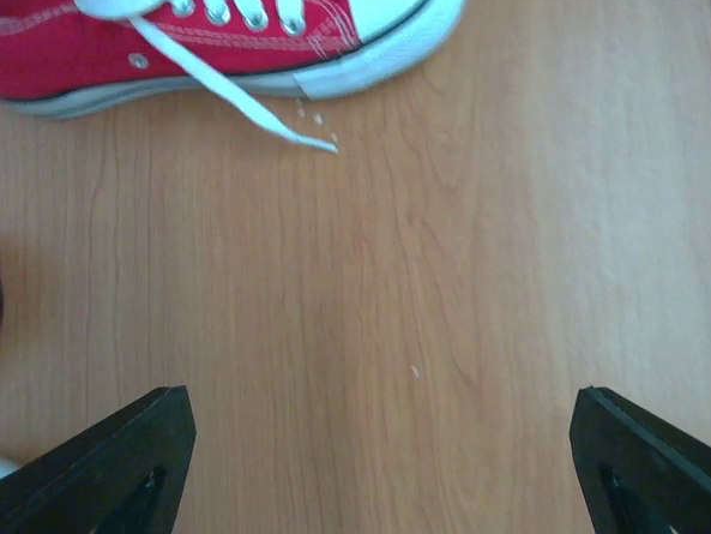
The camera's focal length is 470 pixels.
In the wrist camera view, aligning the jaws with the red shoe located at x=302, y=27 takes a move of 3.4 cm left and 7.3 cm up.
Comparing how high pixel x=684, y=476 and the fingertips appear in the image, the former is lower.
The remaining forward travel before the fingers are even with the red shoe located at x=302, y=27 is 14.8 cm.
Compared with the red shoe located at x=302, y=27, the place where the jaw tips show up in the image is lower.
